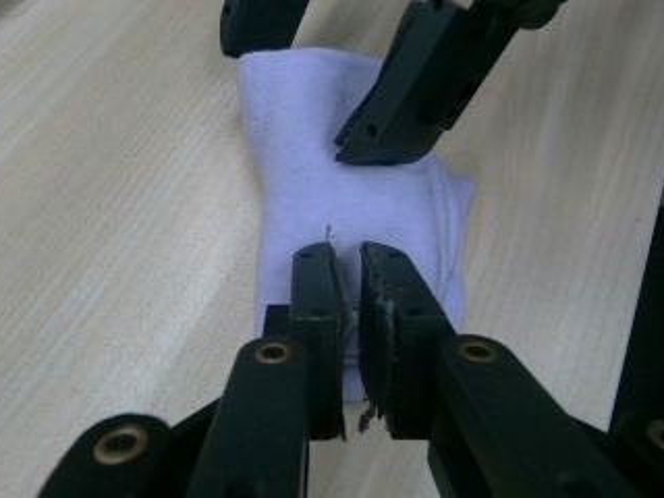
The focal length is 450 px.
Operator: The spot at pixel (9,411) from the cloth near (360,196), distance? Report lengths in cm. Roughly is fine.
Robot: Approximately 11 cm.
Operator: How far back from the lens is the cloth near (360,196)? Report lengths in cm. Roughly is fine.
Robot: Maybe 11 cm.
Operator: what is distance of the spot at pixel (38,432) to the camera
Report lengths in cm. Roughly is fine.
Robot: Roughly 11 cm from the viewpoint.
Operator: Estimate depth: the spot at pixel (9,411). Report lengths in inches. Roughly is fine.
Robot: Roughly 4 in.
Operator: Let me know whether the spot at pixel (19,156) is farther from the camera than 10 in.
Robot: No.
